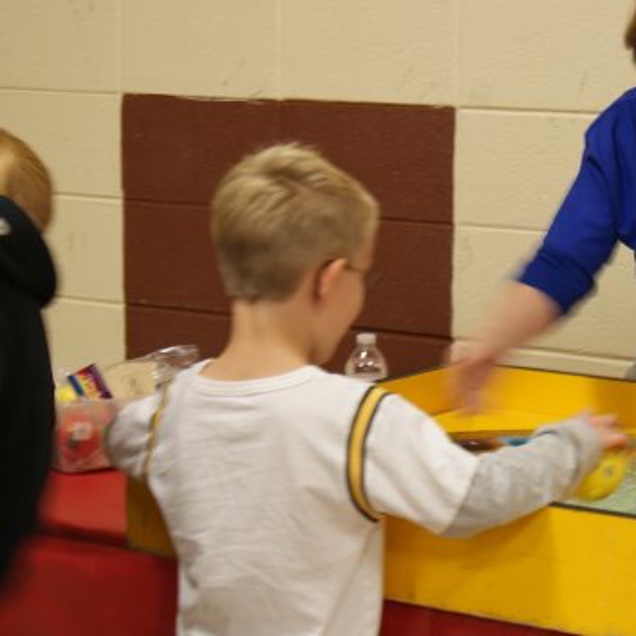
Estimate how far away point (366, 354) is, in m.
4.437
